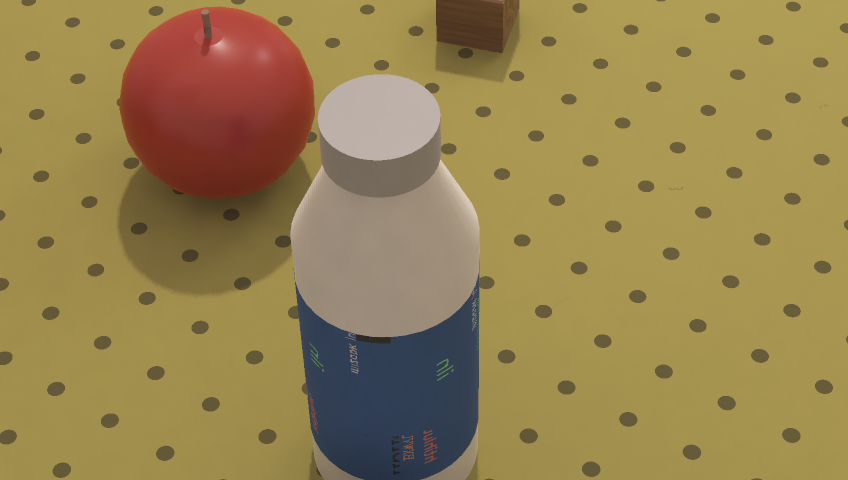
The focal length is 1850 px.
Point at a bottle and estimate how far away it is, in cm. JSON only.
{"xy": [388, 291], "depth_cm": 46.5}
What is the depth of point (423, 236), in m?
0.461
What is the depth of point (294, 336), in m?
0.581
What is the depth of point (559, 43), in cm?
67.0
